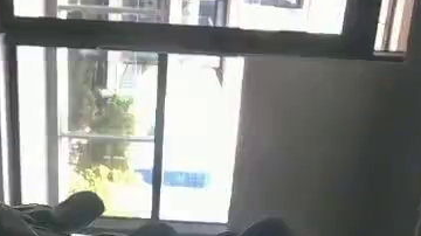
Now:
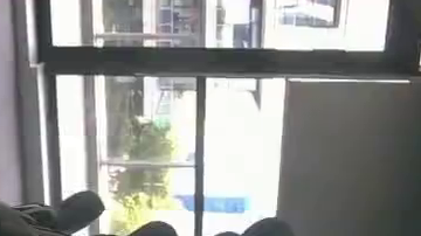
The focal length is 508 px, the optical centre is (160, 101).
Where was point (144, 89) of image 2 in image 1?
[108, 62]
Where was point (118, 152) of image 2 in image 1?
[80, 125]
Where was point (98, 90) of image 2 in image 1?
[61, 62]
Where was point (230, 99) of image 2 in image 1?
[193, 75]
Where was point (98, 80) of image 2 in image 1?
[61, 51]
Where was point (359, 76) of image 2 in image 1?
[317, 58]
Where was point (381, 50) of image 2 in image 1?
[339, 34]
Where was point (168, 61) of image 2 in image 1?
[133, 36]
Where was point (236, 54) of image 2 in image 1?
[200, 31]
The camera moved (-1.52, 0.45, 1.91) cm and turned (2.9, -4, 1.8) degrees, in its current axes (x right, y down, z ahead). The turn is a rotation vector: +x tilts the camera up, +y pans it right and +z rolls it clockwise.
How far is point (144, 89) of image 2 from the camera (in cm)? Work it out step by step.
In image 1: (108, 62)
Lens distortion: small
Without the rotation = (108, 62) rotated by (-2.9, 4, -1.8) degrees = (143, 89)
Shift in x = 143 − 144 = -1 px, too small to triangulate
Depth ≈ 277.2 cm
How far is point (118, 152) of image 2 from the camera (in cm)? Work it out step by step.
In image 1: (80, 125)
Lens distortion: small
Without the rotation = (80, 125) rotated by (-2.9, 4, -1.8) degrees = (117, 152)
Shift in x = 117 − 118 = -1 px, too small to triangulate
Depth ≈ 288.4 cm
